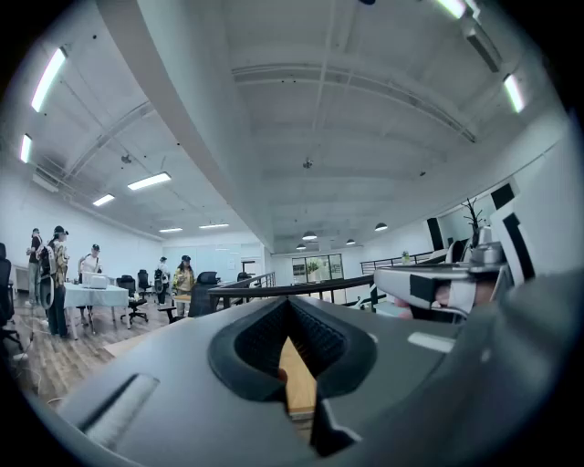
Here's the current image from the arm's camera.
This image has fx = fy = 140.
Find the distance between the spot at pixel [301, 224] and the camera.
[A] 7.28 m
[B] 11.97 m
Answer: [A]
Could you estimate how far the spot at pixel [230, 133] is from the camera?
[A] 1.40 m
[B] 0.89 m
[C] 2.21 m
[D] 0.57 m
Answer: [A]
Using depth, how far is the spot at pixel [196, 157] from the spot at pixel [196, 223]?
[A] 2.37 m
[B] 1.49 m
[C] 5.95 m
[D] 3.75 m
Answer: [C]
